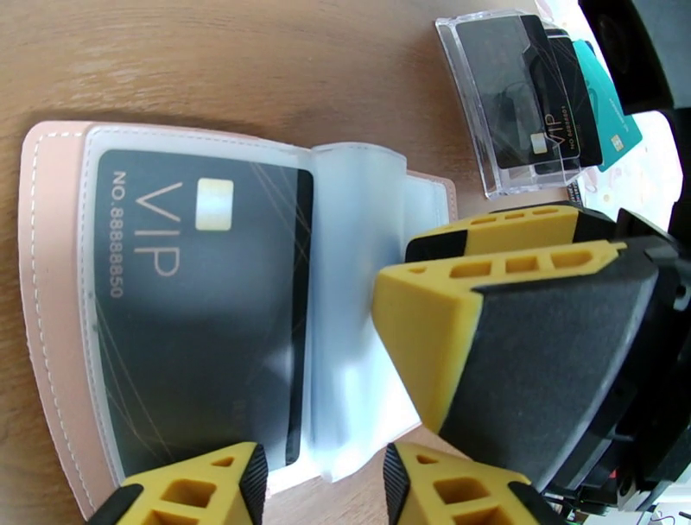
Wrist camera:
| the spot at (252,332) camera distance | 8.6 cm. |
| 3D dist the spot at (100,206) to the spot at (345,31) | 10.1 cm. |
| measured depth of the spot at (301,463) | 10.0 cm. |
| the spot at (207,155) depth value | 7.7 cm. |
